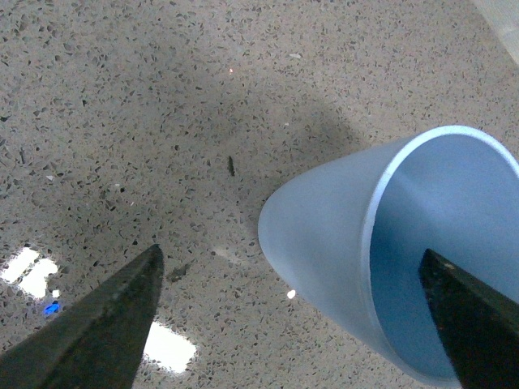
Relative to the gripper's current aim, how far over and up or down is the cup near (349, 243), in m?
right 0.014, up 0.014

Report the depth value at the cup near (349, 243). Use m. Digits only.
0.086

